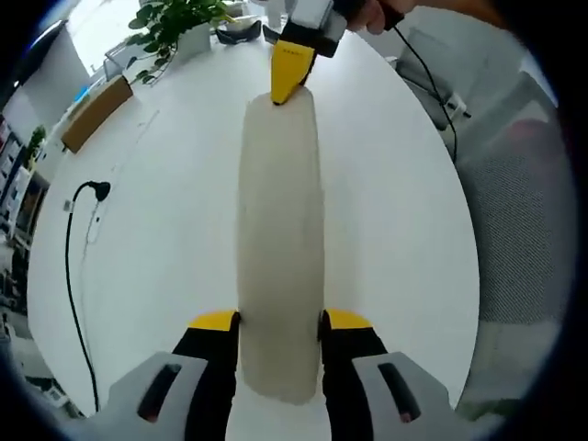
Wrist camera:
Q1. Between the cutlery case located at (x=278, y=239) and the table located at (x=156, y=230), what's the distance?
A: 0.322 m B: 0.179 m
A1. B

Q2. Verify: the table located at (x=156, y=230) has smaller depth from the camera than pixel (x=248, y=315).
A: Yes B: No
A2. B

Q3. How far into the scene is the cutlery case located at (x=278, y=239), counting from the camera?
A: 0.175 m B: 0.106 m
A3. B

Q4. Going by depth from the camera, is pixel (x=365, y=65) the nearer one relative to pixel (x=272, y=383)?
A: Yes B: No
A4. B

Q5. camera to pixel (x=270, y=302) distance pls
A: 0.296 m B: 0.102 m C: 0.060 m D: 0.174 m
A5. B

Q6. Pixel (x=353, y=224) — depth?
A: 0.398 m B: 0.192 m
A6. B

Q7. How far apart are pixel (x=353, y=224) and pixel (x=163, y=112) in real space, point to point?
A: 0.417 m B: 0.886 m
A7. A

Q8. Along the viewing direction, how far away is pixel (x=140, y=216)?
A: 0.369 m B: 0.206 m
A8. B

